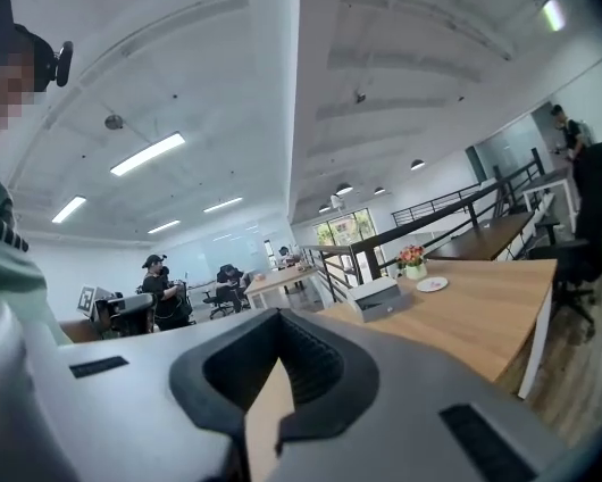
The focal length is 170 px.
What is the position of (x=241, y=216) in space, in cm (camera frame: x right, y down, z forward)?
(-207.3, -84.3, 567.7)

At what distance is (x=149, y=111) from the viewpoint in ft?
5.120

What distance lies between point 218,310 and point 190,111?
4293 millimetres

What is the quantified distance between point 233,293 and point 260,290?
1751 millimetres

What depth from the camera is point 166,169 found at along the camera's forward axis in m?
3.061

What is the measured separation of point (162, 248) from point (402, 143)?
32.437 feet

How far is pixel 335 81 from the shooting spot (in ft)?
7.633

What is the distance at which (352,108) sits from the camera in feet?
10.582

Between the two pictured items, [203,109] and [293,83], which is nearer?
[293,83]

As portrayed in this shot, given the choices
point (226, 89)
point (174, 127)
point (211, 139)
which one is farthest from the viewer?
point (211, 139)

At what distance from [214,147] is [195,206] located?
9.774ft

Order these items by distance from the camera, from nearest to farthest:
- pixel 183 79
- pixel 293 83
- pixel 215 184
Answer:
pixel 293 83 < pixel 183 79 < pixel 215 184

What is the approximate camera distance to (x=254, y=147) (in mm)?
3705

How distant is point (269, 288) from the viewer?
2094 mm

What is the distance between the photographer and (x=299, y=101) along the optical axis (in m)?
1.052

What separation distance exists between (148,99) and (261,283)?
3175 millimetres

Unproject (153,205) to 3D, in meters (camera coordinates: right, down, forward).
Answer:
(-4.626, -1.070, 4.191)

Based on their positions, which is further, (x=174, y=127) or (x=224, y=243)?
(x=224, y=243)

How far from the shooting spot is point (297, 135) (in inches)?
59.15

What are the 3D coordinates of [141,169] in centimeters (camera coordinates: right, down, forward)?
(-346.1, -151.1, 261.1)

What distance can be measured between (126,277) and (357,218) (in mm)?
10124

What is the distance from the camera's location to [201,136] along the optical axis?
8.703 ft

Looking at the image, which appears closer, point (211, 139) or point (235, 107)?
point (235, 107)
